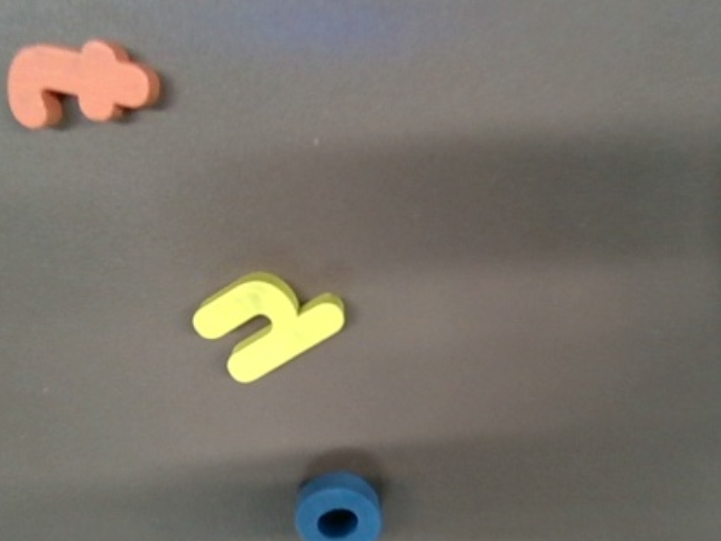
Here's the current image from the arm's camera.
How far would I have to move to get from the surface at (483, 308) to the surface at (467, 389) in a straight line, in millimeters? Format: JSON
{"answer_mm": 24}

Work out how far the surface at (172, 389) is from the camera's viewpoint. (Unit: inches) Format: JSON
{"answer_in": 7.2}

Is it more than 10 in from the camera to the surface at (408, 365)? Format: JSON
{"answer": false}

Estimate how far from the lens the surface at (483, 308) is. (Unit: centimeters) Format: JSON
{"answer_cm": 17.4}

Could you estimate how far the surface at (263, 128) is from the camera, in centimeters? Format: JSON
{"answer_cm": 16.2}

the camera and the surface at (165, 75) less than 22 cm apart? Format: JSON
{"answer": true}

